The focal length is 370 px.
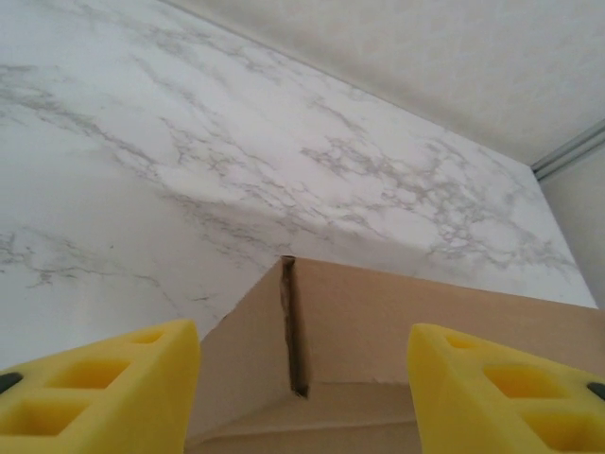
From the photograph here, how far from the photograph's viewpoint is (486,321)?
0.183 metres

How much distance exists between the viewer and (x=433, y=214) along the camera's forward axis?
1.640ft

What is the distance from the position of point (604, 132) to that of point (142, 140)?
811 mm

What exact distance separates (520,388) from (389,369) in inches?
2.68

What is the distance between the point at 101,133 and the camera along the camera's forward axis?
1.028 ft

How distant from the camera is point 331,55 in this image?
54.6cm

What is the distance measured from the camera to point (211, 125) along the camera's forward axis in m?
0.379

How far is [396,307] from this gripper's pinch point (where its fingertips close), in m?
0.072

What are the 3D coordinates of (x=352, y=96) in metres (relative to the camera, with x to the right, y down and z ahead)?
(0.075, -0.189, 0.543)

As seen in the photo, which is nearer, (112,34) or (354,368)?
(354,368)

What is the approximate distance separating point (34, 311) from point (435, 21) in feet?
1.839

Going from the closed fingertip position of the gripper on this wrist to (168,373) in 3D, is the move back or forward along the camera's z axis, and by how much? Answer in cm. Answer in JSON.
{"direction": "back", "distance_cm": 1.9}

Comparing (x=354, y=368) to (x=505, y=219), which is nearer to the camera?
(x=354, y=368)

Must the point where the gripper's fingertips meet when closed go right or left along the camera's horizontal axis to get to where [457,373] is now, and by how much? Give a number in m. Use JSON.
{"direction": "right", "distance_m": 0.028}

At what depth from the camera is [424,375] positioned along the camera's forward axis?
83 millimetres

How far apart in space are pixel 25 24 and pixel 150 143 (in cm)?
15.3

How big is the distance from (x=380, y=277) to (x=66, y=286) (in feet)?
0.689

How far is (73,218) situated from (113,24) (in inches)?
9.26

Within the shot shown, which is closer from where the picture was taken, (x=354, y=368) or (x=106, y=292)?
(x=354, y=368)

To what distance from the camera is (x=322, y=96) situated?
505 millimetres

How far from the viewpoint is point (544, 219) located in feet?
2.207

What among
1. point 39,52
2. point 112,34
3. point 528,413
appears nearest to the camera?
point 528,413

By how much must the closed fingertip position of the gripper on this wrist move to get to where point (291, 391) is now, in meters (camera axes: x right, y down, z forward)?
(-0.004, 0.023, 0.022)

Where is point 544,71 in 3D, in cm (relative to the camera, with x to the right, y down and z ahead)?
(38.9, -24.6, 58.6)

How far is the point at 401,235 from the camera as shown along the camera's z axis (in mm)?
445

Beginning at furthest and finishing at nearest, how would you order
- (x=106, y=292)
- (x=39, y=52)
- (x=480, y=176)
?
(x=480, y=176) → (x=39, y=52) → (x=106, y=292)

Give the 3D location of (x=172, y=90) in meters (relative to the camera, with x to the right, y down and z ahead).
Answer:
(-0.131, -0.138, 0.376)
